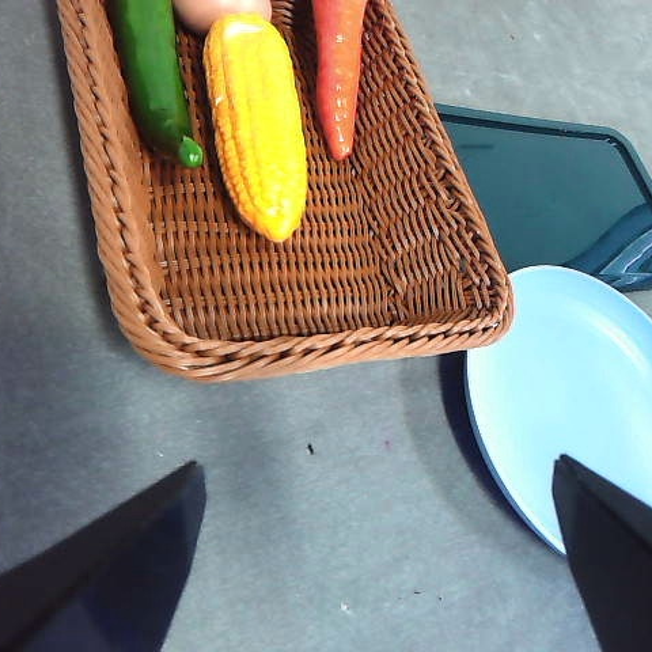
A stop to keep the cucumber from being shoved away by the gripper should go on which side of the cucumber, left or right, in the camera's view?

Left

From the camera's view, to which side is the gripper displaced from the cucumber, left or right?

Right

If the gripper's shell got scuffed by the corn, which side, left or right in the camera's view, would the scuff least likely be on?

Right

